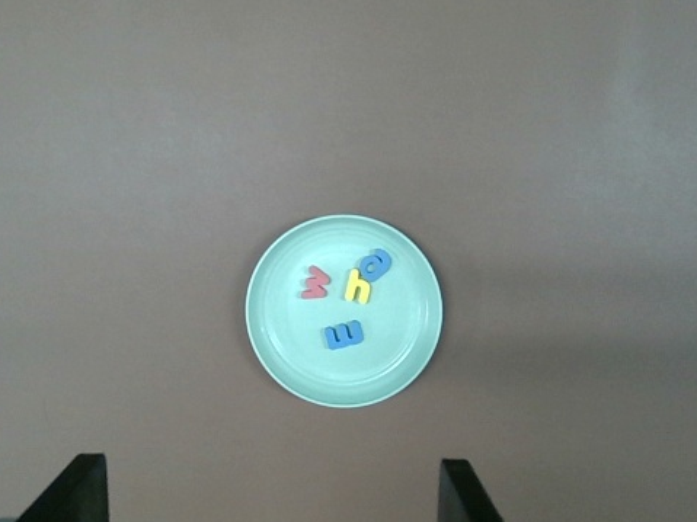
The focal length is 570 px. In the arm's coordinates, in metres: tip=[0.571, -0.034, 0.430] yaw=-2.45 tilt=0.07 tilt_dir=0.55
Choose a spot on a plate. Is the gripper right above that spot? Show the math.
Plate: pixel (342, 307)
Going straight down, the gripper lands at: (329, 300)
Gap right in the image ≈ 0.014 m
Gap up in the image ≈ -0.009 m
Image right, in the arm's axes = (cos(yaw), sin(yaw)) = (cos(-2.45), sin(-2.45)) = (-0.770, -0.638)
Image up, in the arm's axes = (-sin(yaw), cos(yaw)) = (0.638, -0.770)
Move = gap right × image right + gap up × image up = 0.014 × (-0.770, -0.638) + (-0.009) × (0.638, -0.770) = (-0.017, -0.002) m
New position = tip + move = (0.571, -0.034) + (-0.017, -0.002) = (0.554, -0.036) m
Length of the move = √((-0.017)² + (-0.002)²) = 0.017 m
Lined up (within 0.02 m)? 0.017 < 0.02, so yes
